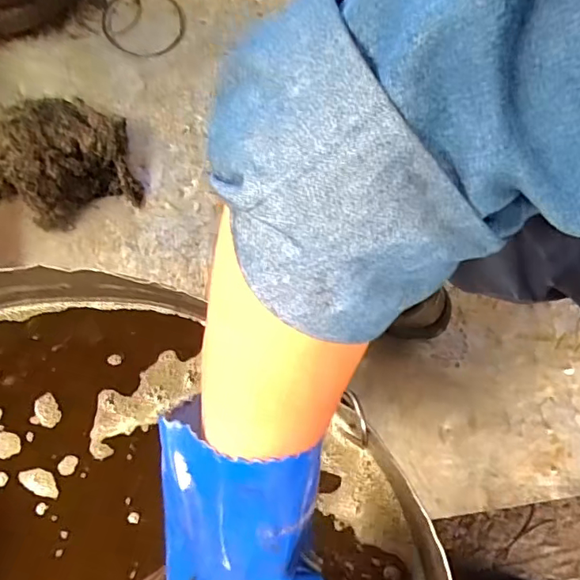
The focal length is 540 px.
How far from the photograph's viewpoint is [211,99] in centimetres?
87.1

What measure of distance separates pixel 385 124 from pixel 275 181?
1.37 inches

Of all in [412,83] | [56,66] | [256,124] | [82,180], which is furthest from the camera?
[56,66]

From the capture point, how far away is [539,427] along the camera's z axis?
0.71 meters

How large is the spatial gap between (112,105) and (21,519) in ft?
2.16

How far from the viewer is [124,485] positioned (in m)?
0.43

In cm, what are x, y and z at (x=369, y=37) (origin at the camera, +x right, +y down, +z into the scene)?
(2.2, -6.9, 14.7)

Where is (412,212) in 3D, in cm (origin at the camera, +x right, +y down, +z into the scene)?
(3.6, -2.3, 15.6)

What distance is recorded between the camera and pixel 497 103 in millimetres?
131

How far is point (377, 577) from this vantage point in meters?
0.41

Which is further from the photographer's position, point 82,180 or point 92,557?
point 82,180

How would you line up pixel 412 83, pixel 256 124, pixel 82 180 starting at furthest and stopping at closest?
pixel 82 180
pixel 256 124
pixel 412 83

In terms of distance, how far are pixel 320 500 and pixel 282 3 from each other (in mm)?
788

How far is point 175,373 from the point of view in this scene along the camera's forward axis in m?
0.46

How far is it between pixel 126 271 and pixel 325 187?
2.214ft

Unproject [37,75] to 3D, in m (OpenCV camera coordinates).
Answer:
(-0.406, -0.346, 0.878)

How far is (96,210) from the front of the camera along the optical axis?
0.81 metres

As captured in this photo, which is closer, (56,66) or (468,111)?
(468,111)

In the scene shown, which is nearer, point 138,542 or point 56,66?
point 138,542

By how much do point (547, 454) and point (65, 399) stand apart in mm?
581

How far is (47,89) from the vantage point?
2.884 feet

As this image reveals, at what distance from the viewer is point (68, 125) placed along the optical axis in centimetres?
81.5

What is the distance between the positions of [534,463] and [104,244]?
0.66 m
